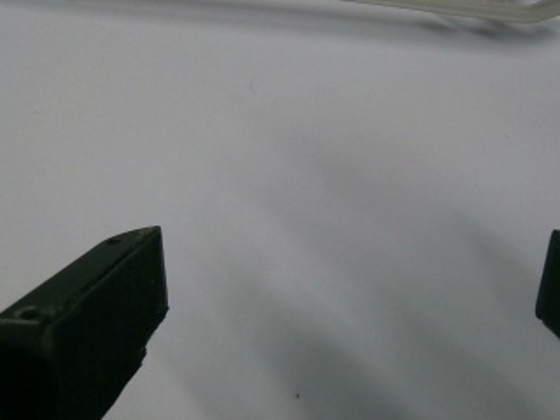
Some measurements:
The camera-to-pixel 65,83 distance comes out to 21.0 centimeters.
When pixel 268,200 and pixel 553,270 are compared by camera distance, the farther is pixel 268,200.
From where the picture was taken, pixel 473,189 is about 14.7 centimeters away.
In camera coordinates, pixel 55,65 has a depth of 21.9 centimeters.
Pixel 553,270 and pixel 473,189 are 7.3 centimeters apart.
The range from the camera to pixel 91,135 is 18.8 centimeters.
